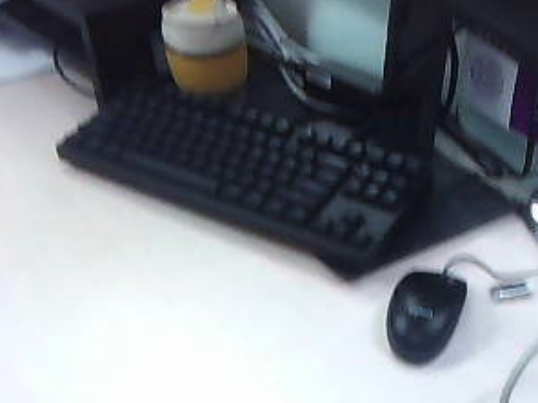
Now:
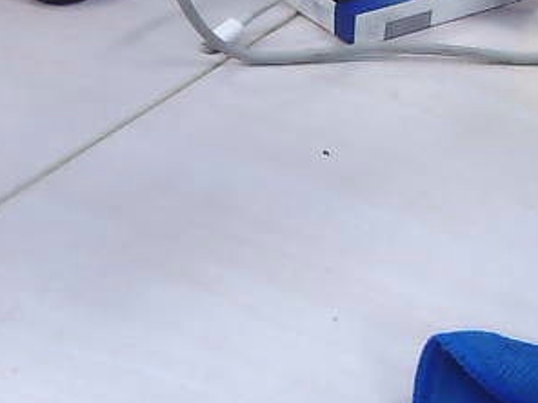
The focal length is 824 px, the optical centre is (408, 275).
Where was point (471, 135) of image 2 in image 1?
out of view
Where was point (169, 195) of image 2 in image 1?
out of view
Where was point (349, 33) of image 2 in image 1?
out of view
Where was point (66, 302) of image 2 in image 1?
out of view
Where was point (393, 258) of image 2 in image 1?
out of view
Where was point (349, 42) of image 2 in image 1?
out of view
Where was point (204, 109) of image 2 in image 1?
out of view
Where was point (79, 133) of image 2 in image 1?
out of view
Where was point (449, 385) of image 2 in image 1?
out of view
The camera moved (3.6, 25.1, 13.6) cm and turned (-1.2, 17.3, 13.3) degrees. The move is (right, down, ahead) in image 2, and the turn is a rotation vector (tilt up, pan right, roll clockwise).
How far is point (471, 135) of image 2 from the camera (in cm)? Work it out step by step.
In image 1: out of view, so can't triangulate
Depth by eye ~ 44.4 cm
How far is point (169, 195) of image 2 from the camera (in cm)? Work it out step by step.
In image 1: out of view, so can't triangulate
Depth by eye ~ 37.9 cm
